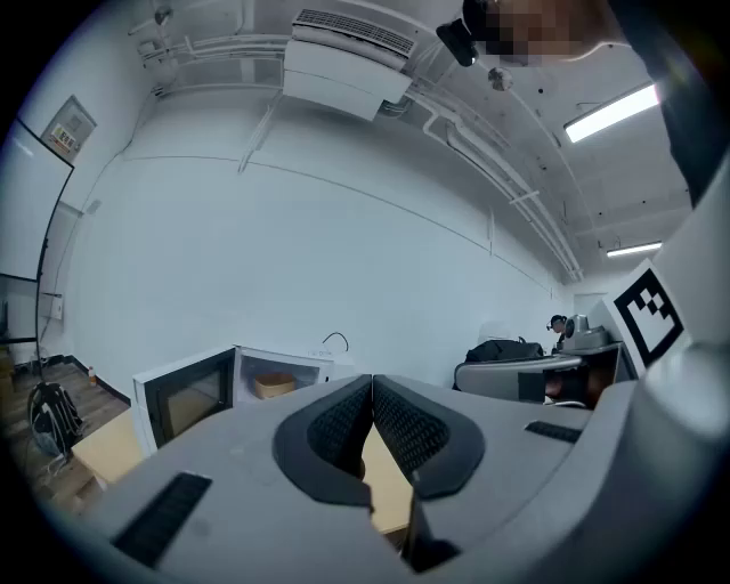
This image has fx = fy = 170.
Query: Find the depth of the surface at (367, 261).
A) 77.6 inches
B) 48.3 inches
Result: B) 48.3 inches
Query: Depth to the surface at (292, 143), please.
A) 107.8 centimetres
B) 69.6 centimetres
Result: A) 107.8 centimetres
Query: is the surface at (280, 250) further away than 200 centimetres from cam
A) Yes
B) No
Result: B) No
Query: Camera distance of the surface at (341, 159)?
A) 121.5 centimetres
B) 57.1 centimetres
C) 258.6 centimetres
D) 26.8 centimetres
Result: A) 121.5 centimetres
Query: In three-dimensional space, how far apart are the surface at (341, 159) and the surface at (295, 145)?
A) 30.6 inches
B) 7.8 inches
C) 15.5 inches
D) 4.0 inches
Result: C) 15.5 inches
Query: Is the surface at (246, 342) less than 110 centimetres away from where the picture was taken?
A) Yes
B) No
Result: A) Yes
